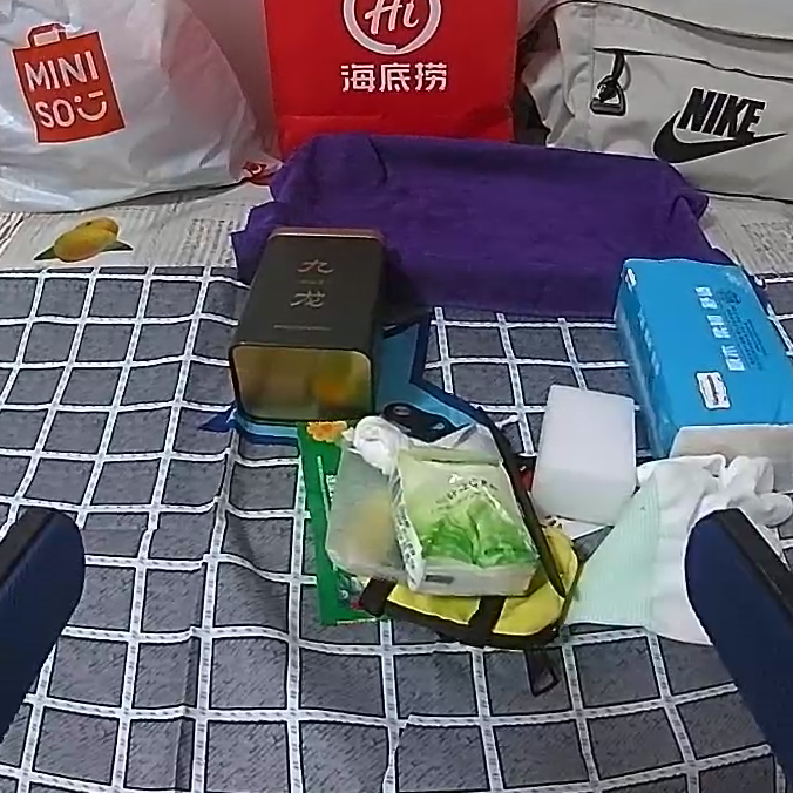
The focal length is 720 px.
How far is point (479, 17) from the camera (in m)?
0.601
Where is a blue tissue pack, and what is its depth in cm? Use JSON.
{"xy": [711, 357], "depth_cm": 37.4}
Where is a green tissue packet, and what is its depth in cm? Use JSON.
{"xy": [459, 521], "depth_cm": 30.4}
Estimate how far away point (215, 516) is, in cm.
34.7
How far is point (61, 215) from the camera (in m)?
0.618
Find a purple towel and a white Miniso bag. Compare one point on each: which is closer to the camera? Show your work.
Purple towel: at (494, 210), depth ≈ 61.3 cm
White Miniso bag: at (72, 46), depth ≈ 50.5 cm
Depths: 50.5 < 61.3
Closer: white Miniso bag
